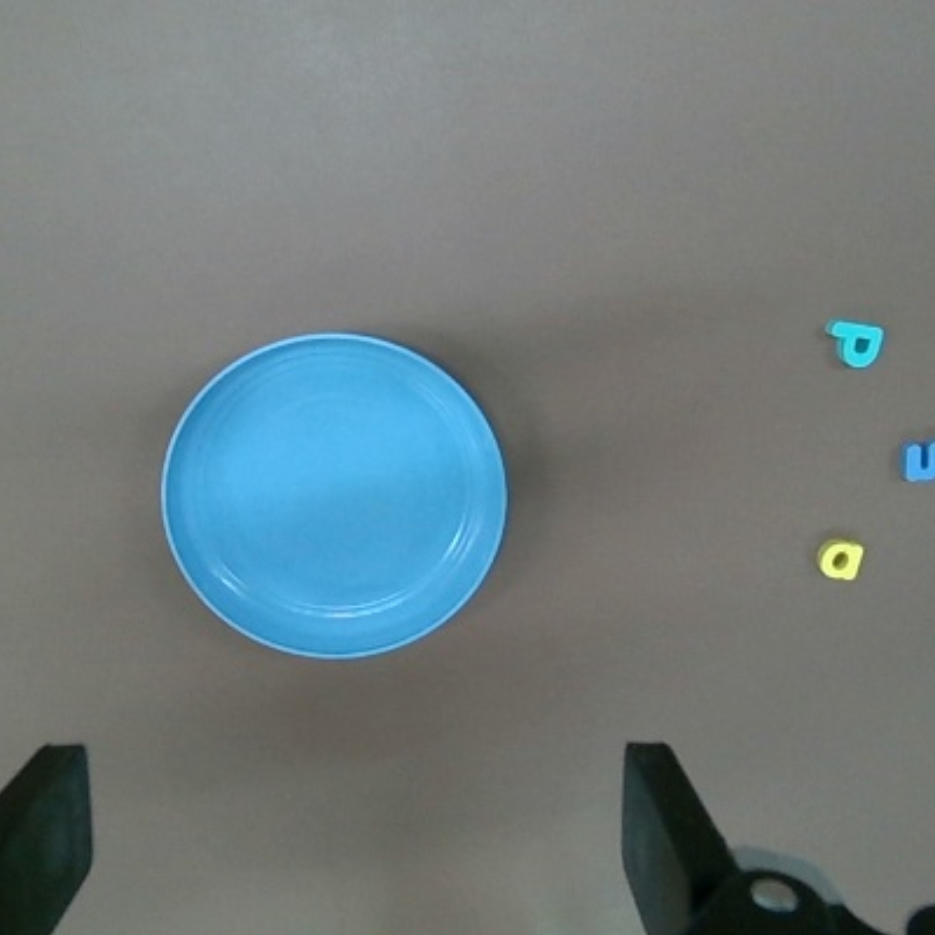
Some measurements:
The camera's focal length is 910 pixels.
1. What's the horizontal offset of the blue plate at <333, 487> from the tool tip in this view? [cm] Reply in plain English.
Lining my fingers up with the blue plate at <333, 487> takes a sideways move of 4.0 cm left.
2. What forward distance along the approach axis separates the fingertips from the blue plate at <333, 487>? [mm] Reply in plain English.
Along where the gripper points, the separation between its tips and the blue plate at <333, 487> is 375 mm.
